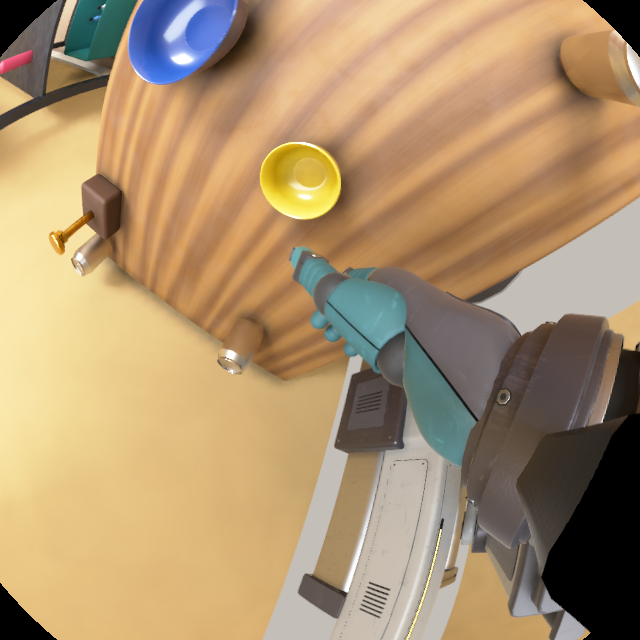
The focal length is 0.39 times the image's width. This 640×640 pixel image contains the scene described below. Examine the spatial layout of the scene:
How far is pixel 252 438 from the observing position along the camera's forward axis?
51.0 centimetres

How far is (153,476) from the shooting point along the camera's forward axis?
1.128 feet

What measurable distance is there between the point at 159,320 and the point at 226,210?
345 mm

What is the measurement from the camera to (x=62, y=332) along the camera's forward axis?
32.1 centimetres

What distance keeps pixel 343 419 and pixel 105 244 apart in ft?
1.976

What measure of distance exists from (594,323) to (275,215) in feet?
0.966

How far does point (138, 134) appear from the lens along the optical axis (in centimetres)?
20.5

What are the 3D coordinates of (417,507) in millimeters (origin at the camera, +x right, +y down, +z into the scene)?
(129, 248, 247)

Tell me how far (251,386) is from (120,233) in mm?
449

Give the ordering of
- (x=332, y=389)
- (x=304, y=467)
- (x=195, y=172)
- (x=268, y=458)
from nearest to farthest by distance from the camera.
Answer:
(x=195, y=172)
(x=268, y=458)
(x=304, y=467)
(x=332, y=389)

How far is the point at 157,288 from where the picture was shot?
1.519ft

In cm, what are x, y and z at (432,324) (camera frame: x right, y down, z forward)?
(3.3, 0.1, 6.9)

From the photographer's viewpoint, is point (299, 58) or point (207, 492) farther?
point (207, 492)

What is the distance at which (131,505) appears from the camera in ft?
0.936

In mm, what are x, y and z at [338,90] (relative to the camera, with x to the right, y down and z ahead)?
(16, -201, 153)

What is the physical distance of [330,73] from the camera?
14.1 centimetres

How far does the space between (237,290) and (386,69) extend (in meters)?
0.366

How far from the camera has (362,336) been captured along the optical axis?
8.9cm

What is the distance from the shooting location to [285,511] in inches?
18.43

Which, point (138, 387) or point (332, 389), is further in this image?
point (332, 389)

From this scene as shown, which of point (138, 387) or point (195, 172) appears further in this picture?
point (138, 387)

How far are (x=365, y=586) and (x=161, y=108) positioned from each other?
0.670 metres

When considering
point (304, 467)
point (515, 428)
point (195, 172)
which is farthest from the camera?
point (304, 467)
